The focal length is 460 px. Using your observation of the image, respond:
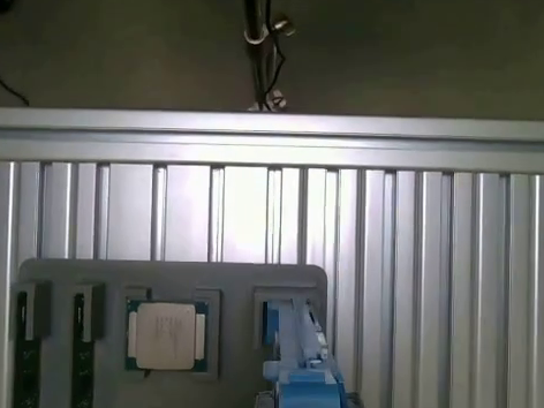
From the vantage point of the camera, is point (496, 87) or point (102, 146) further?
point (496, 87)

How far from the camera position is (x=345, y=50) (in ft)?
3.780

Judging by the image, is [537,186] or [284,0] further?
[284,0]

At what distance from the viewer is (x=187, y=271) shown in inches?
11.74

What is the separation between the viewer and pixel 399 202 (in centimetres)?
31.4

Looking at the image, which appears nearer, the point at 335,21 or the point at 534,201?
the point at 534,201

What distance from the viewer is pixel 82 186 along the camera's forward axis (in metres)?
0.311

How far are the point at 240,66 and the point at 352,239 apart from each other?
938 mm

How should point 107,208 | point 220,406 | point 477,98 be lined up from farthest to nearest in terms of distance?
point 477,98 → point 107,208 → point 220,406

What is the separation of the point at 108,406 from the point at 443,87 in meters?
1.098

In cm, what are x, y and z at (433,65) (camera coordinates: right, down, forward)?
(40.6, -34.7, 115.5)

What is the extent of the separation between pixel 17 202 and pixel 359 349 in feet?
0.837

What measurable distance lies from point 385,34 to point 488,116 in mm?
331

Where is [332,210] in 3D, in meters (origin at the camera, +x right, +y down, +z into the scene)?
(0.042, 0.005, 0.313)

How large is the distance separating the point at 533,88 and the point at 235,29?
0.768 meters

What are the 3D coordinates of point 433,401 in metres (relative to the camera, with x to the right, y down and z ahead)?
(0.111, 0.135, 0.301)

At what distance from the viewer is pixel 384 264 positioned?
30.9 centimetres

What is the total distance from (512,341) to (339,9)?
3.401 ft

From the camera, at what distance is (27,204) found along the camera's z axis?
310 mm

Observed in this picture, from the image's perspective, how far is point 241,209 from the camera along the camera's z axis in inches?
12.27

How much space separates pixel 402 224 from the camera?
31.2 cm

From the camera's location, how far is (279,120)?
317mm

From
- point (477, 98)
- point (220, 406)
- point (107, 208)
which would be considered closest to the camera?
point (220, 406)
